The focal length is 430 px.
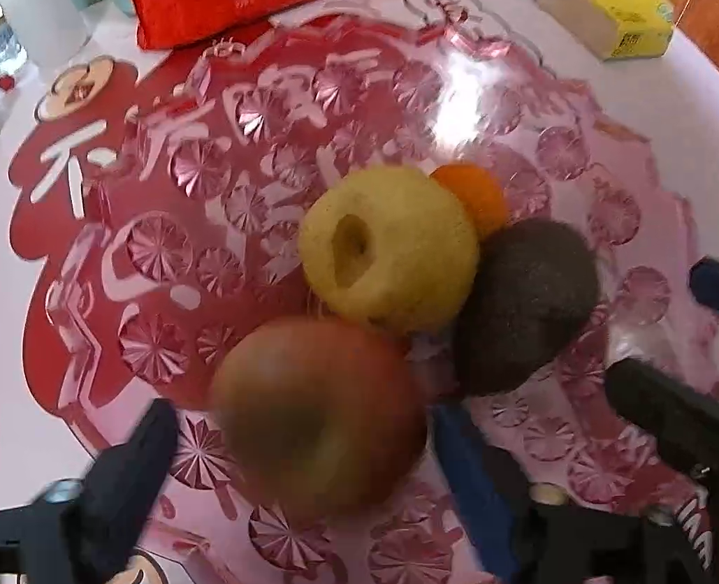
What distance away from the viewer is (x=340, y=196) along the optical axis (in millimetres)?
154

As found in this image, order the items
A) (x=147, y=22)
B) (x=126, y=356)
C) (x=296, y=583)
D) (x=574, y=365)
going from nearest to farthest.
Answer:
1. (x=296, y=583)
2. (x=126, y=356)
3. (x=574, y=365)
4. (x=147, y=22)

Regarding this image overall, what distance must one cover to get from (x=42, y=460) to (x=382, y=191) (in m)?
0.206

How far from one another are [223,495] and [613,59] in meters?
0.462

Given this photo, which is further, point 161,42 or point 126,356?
point 161,42

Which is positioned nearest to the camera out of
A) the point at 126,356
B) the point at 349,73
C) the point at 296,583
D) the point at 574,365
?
the point at 296,583

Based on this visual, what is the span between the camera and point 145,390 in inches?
5.20

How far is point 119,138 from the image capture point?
0.786ft

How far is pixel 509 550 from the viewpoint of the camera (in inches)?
2.57

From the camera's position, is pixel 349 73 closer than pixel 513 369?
No

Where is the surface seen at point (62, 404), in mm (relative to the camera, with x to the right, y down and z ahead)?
(-93, 36, 109)

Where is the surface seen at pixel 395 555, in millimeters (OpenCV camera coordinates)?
(15, 88, 124)

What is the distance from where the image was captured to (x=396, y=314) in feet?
0.501

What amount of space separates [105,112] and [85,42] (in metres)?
0.124

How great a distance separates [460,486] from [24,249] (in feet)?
0.867

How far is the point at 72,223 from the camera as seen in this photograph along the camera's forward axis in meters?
0.213

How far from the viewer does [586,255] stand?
0.164 metres

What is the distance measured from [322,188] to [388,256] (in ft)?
0.305

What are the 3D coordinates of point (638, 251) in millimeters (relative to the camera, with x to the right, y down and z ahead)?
(139, -20, 179)

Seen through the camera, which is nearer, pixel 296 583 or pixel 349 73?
pixel 296 583

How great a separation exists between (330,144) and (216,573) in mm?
200

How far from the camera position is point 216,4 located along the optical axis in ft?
0.834

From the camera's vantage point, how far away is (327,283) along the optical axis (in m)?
0.163
